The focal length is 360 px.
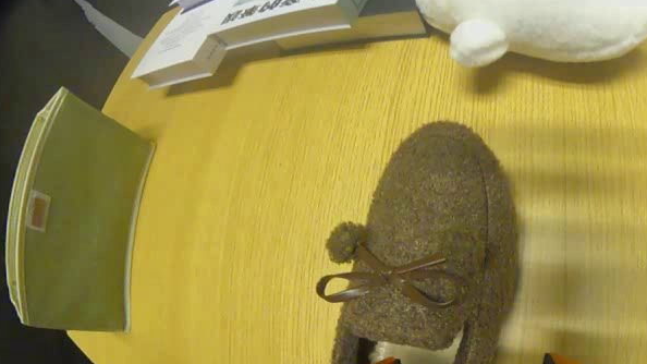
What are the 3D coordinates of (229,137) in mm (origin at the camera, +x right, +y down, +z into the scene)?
(-101, -52, 363)

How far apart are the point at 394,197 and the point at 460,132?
0.052 metres

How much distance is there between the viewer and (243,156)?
341 mm

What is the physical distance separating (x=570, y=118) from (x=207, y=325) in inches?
14.46

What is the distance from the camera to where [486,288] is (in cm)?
14.1

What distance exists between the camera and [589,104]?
0.616 feet

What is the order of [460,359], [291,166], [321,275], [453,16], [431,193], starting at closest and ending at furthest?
[460,359]
[431,193]
[453,16]
[321,275]
[291,166]

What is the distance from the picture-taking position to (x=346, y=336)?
0.530 ft

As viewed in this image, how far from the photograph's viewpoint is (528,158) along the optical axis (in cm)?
20.1

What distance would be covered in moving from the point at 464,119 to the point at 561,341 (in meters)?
0.185

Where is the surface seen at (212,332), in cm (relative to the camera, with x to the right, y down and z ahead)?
(-12.0, 15.2, 30.6)

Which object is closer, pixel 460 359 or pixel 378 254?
pixel 460 359

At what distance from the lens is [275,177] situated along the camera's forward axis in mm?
310

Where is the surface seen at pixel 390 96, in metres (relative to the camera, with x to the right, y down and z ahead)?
(0.049, -0.078, 0.274)

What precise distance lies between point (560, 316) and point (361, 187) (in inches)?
6.68

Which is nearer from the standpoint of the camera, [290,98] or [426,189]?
[426,189]

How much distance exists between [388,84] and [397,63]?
0.080 feet

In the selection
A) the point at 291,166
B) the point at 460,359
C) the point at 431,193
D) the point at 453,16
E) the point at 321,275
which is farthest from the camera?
the point at 291,166

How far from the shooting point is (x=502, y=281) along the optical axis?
148mm

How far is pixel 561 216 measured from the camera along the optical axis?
179 mm

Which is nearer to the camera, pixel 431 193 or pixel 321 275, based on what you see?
pixel 431 193

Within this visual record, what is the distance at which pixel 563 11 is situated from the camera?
0.150 metres

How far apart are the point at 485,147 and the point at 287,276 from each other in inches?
7.31
